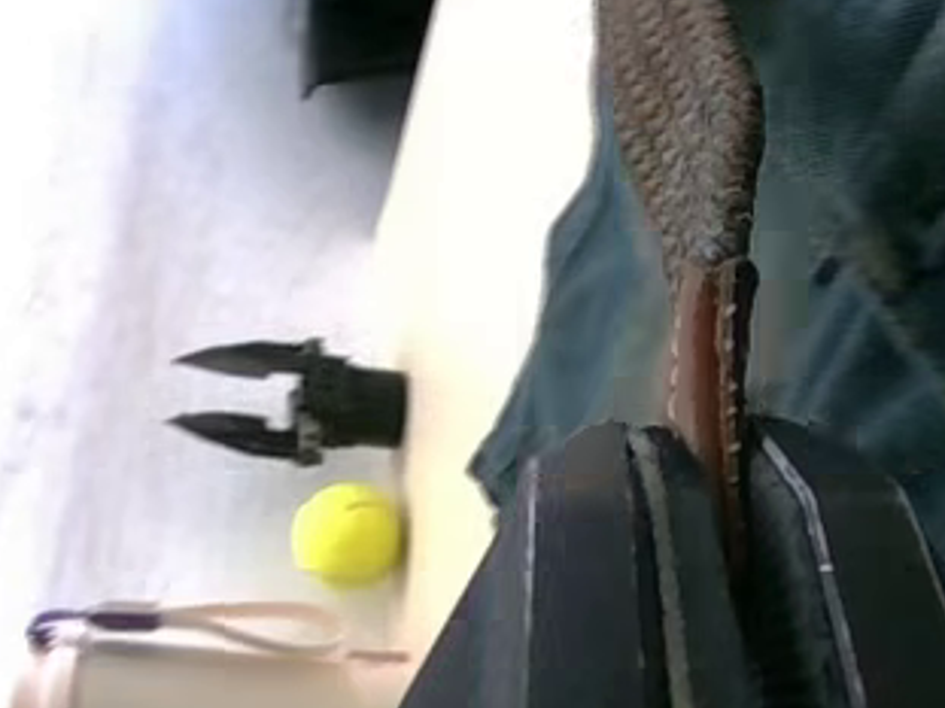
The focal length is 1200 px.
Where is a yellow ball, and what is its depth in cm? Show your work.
Location: (347, 533)
Edges: (293, 534), (402, 534)
Apparent size = 402 - 293 = 109 px
Actual size ≈ 6.6 cm
Depth = focal length * actual size / apparent size = 1200 * 6.6 / 109 = 72.7 cm
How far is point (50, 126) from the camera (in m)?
0.892
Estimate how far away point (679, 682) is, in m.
0.065
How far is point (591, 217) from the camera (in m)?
0.416
